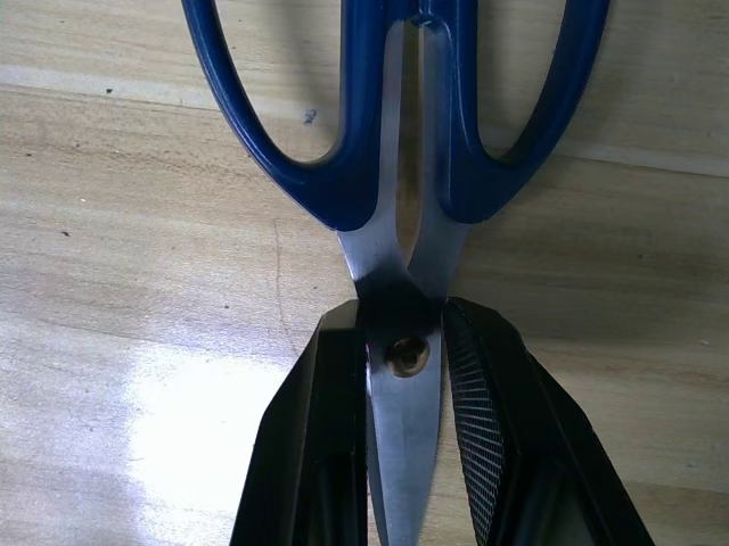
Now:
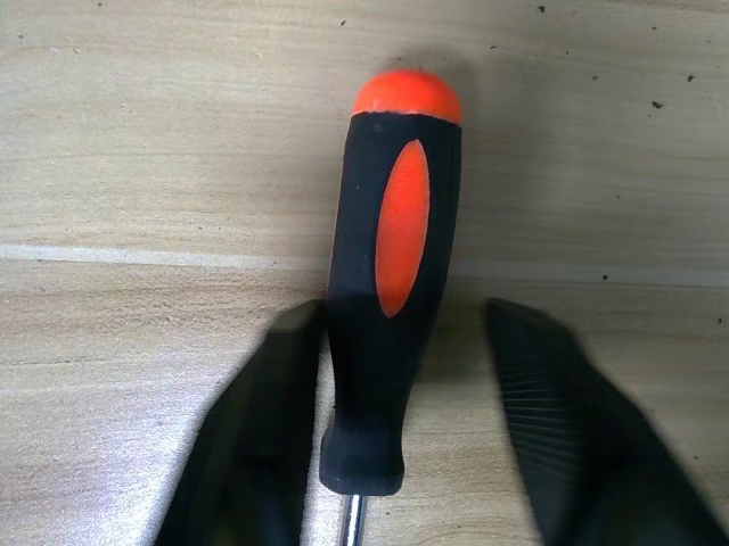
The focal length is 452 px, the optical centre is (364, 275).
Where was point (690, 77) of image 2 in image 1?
out of view
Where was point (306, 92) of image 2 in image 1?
out of view
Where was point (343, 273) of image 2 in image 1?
moved
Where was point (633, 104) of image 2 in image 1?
out of view
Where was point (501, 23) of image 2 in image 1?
out of view
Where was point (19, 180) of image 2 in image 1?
out of view
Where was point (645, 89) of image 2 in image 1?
out of view
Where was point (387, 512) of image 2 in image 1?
out of view
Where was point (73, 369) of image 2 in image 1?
out of view
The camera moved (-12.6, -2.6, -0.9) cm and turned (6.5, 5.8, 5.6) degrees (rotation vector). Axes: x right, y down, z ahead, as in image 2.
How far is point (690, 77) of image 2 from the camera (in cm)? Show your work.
Same point in image 1: out of view, so can't triangulate
Estimated depth ≈ 11.2 cm
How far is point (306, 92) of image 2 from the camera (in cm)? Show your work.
Same point in image 1: out of view, so can't triangulate
Estimated depth ≈ 10.4 cm
